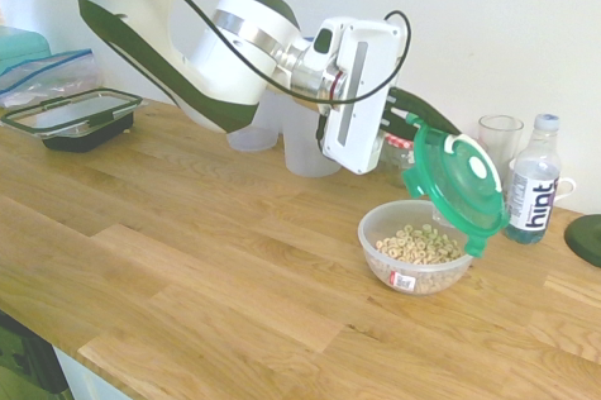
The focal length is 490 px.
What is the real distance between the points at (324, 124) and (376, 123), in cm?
9.1
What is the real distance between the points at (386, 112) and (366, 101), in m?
0.029
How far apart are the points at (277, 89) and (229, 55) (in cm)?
11.6
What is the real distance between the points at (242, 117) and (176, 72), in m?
0.112
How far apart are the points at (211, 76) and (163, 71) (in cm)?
8.9
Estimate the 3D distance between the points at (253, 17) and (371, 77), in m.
0.156
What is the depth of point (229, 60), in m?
0.574
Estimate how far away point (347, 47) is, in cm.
61.1
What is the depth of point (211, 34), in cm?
58.1
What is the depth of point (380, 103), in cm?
62.1
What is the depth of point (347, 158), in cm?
67.6
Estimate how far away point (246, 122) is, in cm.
60.9
